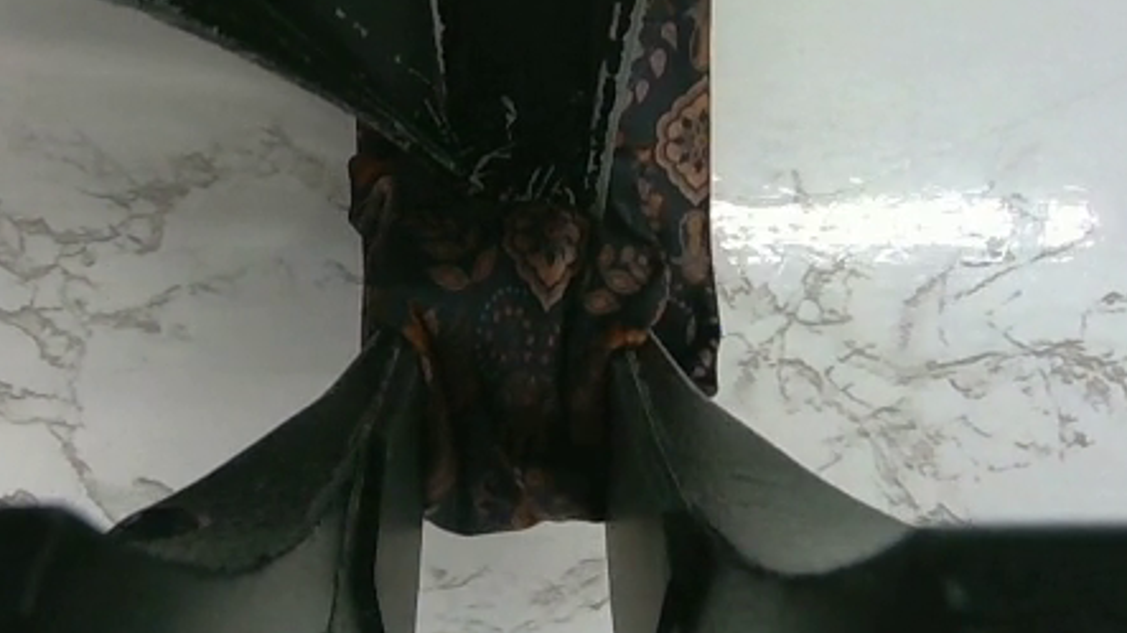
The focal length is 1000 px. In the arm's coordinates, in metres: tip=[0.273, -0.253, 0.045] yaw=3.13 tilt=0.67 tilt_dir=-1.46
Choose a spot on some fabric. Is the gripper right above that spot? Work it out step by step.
Fabric: pixel (517, 298)
Spot straight below the gripper: (517, 332)
Error right in the picture ≈ 0.001 m
Error up in the picture ≈ 0.009 m
Picture right, in the arm's axes = (cos(yaw), sin(yaw)) = (cos(3.13), sin(3.13)) = (-1.000, 0.012)
Picture up, in the arm's axes = (-sin(yaw), cos(yaw)) = (-0.012, -1.000)
Move = error right × picture right + error up × picture up = 0.001 × (-1.000, 0.012) + 0.009 × (-0.012, -1.000) = (-0.001, -0.009) m
Target = tip + move = (0.273, -0.253) + (-0.001, -0.009) = (0.272, -0.262) m
Distance to move = √((-0.001)² + (-0.009)²) = 0.009 m
Lined up (within 0.02 m)? 0.009 < 0.02, so yes
